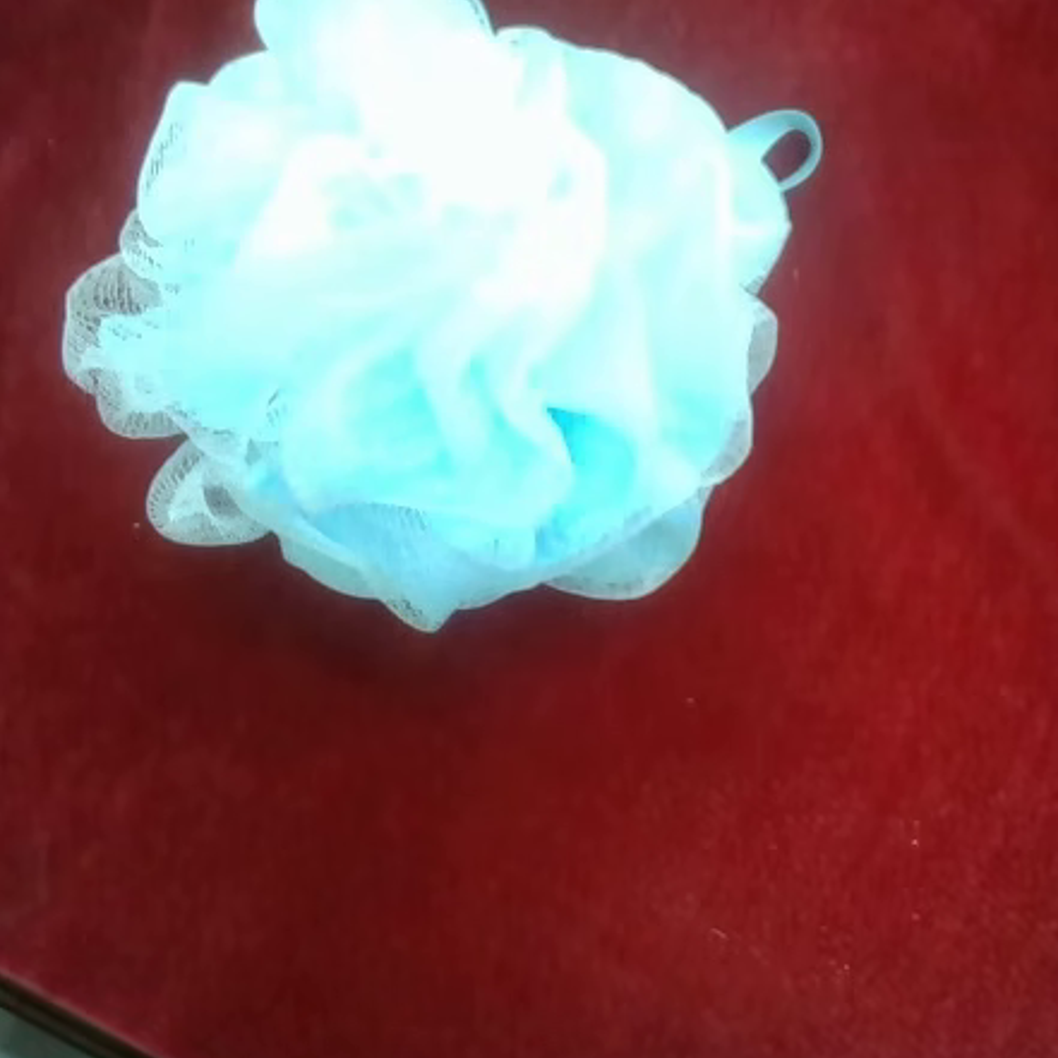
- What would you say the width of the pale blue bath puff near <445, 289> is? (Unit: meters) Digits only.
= 0.136
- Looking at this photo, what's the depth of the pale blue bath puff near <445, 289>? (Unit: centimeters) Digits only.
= 26.8
